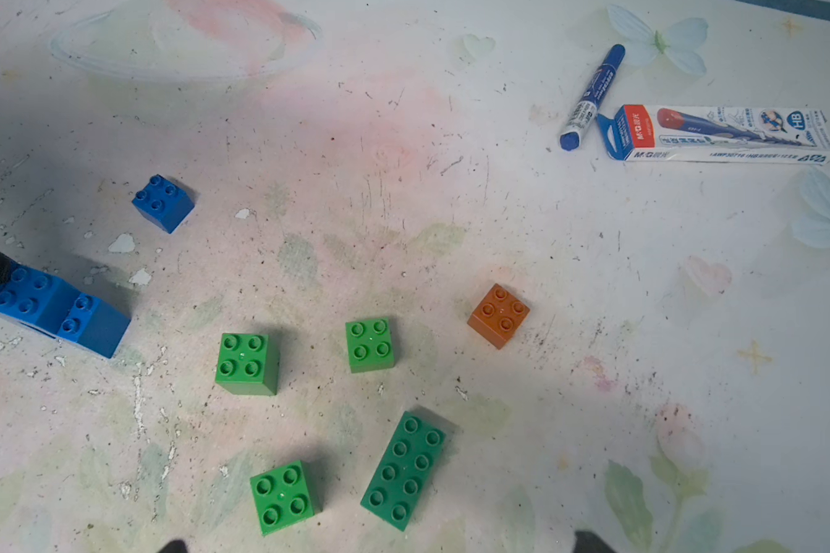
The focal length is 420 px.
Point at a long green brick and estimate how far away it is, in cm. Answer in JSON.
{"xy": [403, 472], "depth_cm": 26.8}
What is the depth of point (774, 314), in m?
0.326
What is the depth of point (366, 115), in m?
0.392
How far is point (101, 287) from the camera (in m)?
0.332
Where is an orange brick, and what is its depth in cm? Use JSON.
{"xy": [500, 314], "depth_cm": 30.3}
